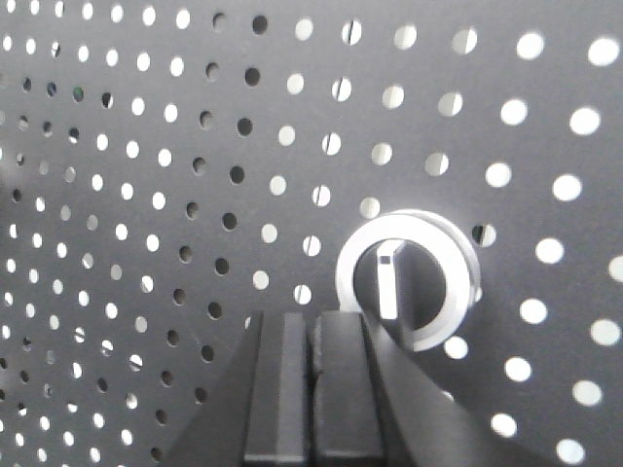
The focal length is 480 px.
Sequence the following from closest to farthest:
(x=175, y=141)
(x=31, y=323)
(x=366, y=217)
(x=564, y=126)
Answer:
(x=564, y=126)
(x=366, y=217)
(x=175, y=141)
(x=31, y=323)

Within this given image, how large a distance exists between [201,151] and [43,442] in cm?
15.5

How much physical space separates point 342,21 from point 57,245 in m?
0.148

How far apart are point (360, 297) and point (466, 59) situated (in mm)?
74

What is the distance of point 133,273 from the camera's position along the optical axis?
190 mm

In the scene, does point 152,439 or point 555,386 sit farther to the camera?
point 152,439

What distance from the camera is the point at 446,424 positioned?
0.072m

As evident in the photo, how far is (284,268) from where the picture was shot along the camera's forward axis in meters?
0.165

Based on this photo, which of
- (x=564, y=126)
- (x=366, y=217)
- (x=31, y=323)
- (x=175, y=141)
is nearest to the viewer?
(x=564, y=126)

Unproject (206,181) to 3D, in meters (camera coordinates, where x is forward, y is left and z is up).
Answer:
(0.173, 0.037, 0.013)

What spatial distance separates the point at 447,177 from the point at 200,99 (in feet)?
0.295

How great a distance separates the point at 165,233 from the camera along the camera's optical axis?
18.2 cm

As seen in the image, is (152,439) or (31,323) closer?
(152,439)

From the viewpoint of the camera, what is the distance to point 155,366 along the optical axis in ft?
0.617

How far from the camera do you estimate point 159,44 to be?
0.585ft

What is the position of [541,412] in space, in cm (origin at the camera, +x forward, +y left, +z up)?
(13.7, -6.6, -5.5)

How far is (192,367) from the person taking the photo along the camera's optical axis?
0.595ft

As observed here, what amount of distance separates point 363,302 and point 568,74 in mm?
83

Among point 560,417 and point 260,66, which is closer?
point 560,417

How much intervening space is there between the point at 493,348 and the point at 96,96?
0.559 feet

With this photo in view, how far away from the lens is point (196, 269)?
0.178 meters

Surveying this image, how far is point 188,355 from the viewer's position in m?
0.182

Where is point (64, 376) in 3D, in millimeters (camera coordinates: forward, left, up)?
(209, 105, -68)
